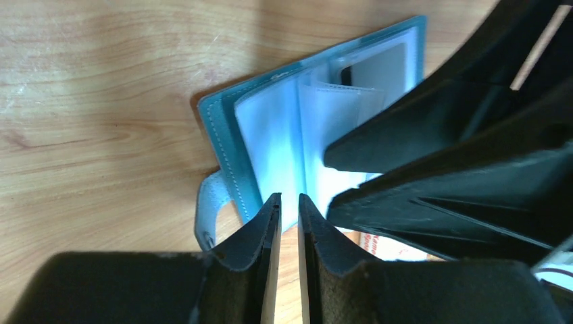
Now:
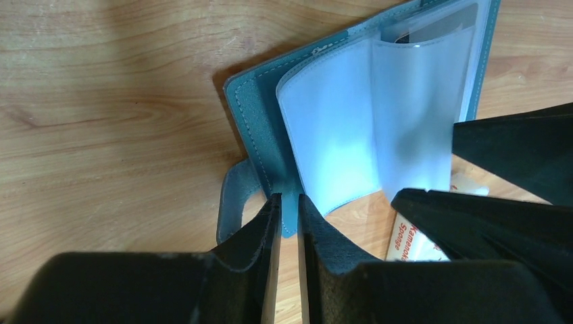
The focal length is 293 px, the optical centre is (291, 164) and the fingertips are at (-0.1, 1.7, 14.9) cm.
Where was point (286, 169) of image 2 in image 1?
[250, 181]
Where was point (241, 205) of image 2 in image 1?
[214, 215]
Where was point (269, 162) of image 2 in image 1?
[238, 173]
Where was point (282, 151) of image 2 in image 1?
[246, 166]
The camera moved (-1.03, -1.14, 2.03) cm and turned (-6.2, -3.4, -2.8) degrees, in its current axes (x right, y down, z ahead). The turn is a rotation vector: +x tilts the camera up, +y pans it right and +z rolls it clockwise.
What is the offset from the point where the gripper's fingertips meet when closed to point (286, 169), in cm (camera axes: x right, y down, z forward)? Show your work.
In image 1: (250, 181)
Lens distortion: small
Corrected for the turn = (250, 181) rotated by (6.2, 3.4, 2.8) degrees = (268, 148)
Disparity in y = 148 - 169 = -21 px
Pixels from centre = 148 - 164 = -16 px
Depth = (focal length * move down - pixels from centre * move ahead) / disparity = (293 * (-1.14) - (-16) * 2.03) / (-21) = (-334.02 - (-32.48)) / (-21) = -301.54 / (-21) = 14.4 cm
Right of the camera = (x - centre x) * depth / focal length = (286 - 291) * 14.4 / 293 = -0.2 cm
Down from the camera = (y - centre y) * depth / focal length = (169 - 164) * 14.4 / 293 = 0.2 cm
Offset = (right, down, depth) - fingertips = (-0.2, 0.2, 14.4) - (-0.1, 1.7, 14.9) = (-0.1, -1.5, -0.5) cm
Between the fingers? maybe
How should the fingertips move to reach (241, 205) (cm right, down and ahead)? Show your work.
In image 1: (214, 215)
Lens distortion: small
Corrected for the turn = (214, 215) rotated by (6.2, 3.4, 2.8) degrees = (232, 179)
Disparity in y = 179 - 205 = -26 px
Pixels from centre = 179 - 164 = 15 px
Depth = (focal length * move down - pixels from centre * move ahead) / disparity = (293 * (-1.14) - 15 * 2.03) / (-26) = (-334.02 - 30.45) / (-26) = -364.47 / (-26) = 14.0 cm
Right of the camera = (x - centre x) * depth / focal length = (241 - 291) * 14.0 / 293 = -2.4 cm
Down from the camera = (y - centre y) * depth / focal length = (205 - 164) * 14.0 / 293 = 2.0 cm
Offset = (right, down, depth) - fingertips = (-2.4, 2.0, 14.0) - (-0.1, 1.7, 14.9) = (-2.3, 0.3, -0.9) cm
Between the fingers? maybe
